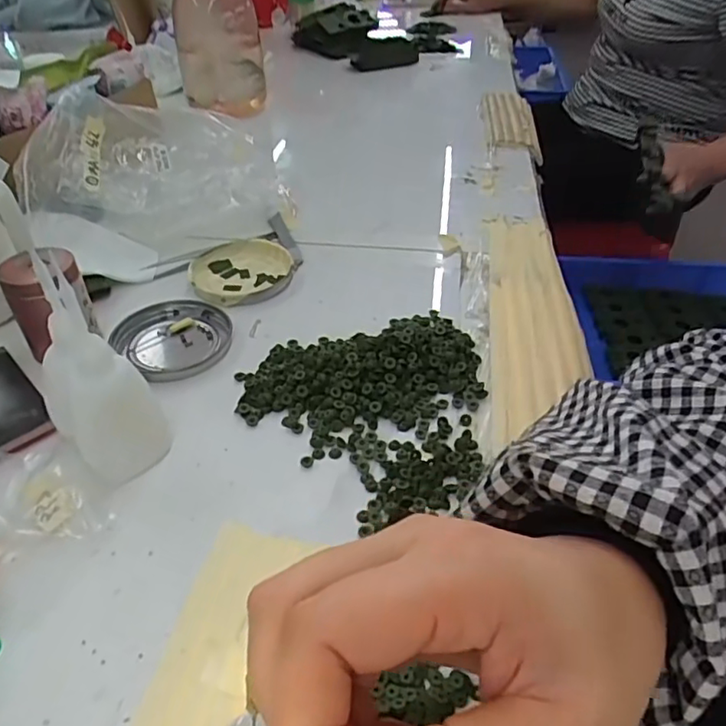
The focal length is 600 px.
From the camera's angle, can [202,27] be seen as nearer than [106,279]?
No

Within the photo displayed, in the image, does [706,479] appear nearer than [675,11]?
Yes

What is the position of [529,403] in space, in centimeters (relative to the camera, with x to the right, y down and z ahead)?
(10.1, 2.4, 36.2)

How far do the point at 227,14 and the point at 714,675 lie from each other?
2.675 ft

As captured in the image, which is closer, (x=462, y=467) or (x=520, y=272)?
(x=462, y=467)

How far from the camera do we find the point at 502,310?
17.04 inches

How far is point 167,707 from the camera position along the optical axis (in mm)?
233

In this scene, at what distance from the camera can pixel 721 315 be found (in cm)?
106.6

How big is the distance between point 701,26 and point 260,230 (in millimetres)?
1008

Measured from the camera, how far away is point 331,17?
1.022 meters

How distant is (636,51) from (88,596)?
1262 millimetres

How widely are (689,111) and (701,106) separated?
1.9cm

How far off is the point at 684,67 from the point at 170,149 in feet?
3.099

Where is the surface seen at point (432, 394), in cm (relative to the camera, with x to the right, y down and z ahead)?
(4.2, 1.9, 36.5)

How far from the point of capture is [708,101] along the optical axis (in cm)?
102.6

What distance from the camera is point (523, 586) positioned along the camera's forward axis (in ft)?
0.466

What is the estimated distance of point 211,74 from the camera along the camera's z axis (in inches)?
28.44

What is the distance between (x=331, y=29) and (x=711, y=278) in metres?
0.830

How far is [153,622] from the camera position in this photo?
0.854ft

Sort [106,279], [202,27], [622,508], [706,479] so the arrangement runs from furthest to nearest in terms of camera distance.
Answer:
[202,27], [106,279], [706,479], [622,508]

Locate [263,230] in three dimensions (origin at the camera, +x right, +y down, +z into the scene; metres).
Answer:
(-0.090, -0.119, 0.538)

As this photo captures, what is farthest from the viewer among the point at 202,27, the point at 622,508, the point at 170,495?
the point at 202,27

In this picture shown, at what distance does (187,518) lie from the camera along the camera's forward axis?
0.989ft
